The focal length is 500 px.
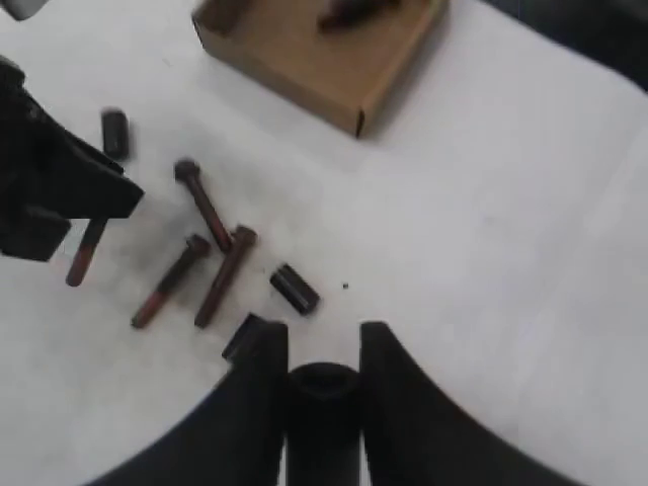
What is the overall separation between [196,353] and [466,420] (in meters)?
0.292

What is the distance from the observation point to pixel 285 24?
0.420m

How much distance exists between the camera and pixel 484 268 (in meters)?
0.355

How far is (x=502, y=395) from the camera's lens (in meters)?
0.328

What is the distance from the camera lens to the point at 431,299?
34.9 centimetres

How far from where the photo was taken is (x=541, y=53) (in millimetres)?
408

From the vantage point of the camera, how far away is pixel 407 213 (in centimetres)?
36.9

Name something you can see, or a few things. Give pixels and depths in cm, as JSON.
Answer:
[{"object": "cardboard box", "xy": [324, 72], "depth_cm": 40.6}, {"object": "black sleeve", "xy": [324, 396], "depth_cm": 10.2}]

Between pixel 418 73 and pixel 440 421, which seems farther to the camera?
pixel 418 73

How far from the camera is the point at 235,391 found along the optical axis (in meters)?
0.085

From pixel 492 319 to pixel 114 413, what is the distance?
0.261m

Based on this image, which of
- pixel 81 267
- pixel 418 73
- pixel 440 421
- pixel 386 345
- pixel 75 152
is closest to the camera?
pixel 440 421

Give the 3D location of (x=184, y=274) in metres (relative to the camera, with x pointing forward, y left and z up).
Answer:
(0.354, 0.099, -0.038)

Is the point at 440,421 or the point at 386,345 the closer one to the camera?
the point at 440,421

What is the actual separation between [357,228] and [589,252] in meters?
0.166

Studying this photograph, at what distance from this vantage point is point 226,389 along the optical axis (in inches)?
3.36

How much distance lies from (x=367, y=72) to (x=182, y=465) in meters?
0.377

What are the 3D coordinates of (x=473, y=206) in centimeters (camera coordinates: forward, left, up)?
(37.0, -11.1, 1.1)
